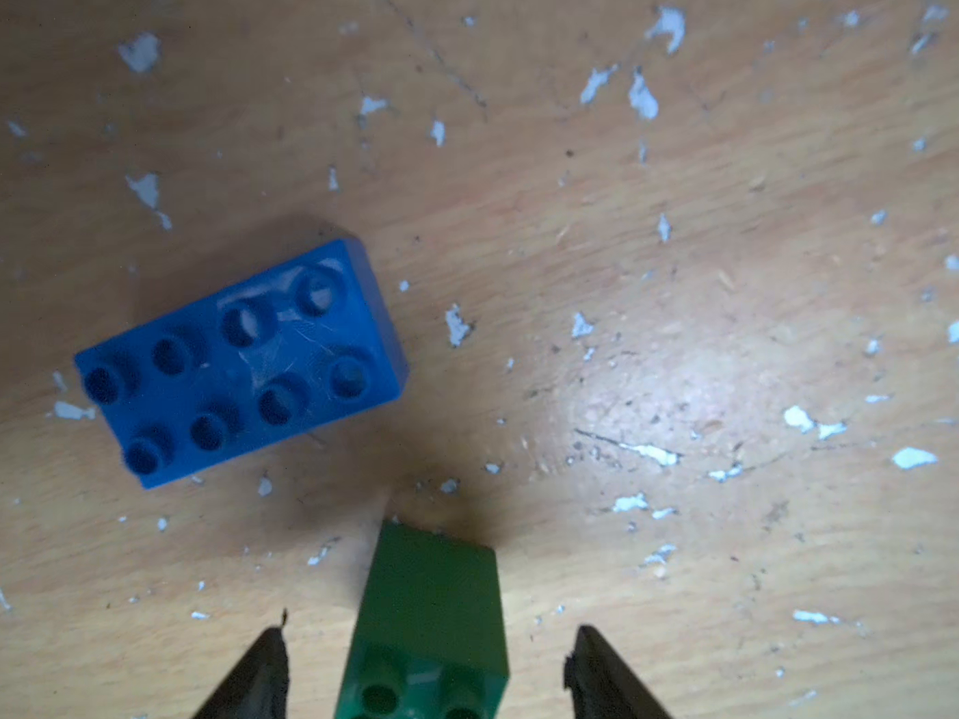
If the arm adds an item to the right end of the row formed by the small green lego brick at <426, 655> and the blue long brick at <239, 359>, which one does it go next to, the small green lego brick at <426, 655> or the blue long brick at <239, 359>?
the small green lego brick
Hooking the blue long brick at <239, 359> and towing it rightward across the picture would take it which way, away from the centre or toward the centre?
toward the centre
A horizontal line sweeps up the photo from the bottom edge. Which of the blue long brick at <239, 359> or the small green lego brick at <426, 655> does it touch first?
the small green lego brick
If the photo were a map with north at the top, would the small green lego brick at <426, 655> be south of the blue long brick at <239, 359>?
yes
